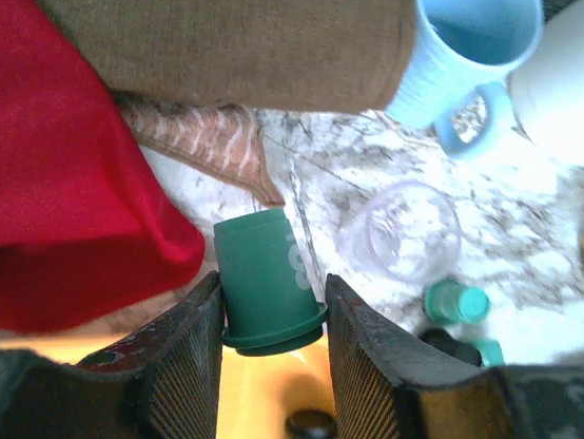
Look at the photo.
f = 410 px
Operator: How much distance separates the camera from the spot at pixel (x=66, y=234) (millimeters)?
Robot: roughly 242mm
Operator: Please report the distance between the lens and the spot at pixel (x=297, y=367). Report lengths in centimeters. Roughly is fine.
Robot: roughly 28cm
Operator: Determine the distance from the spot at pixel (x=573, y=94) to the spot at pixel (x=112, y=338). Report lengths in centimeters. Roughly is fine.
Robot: roughly 36cm
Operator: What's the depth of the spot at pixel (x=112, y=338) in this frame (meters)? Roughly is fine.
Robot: roughly 0.21m
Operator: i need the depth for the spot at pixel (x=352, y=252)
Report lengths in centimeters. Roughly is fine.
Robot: roughly 31cm
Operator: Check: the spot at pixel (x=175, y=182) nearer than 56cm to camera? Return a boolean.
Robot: true
